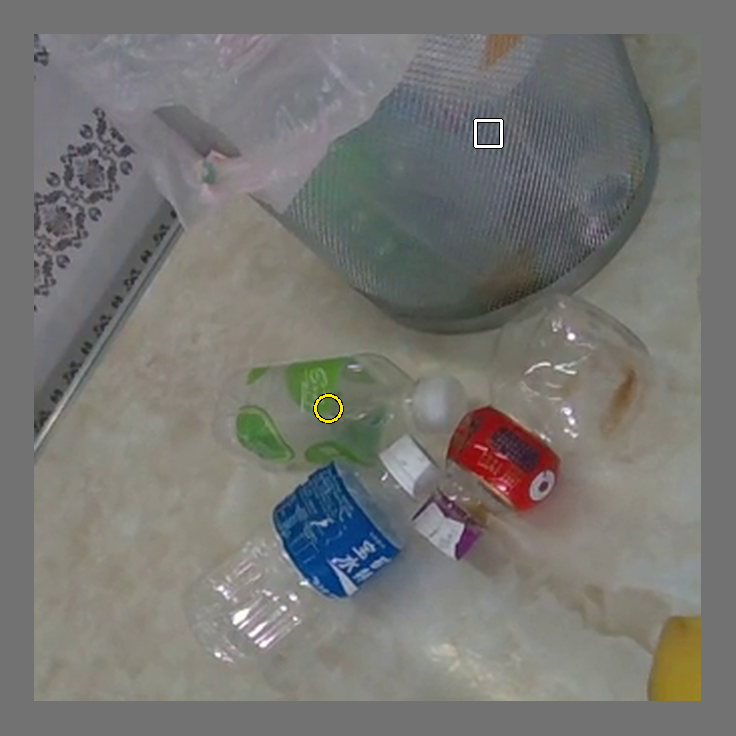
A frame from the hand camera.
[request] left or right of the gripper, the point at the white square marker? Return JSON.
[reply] {"result": "right"}
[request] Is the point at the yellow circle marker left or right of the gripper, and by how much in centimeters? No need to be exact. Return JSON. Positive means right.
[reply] {"right_cm": 4}
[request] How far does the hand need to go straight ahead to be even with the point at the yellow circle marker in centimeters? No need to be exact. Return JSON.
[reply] {"result_cm": 34}
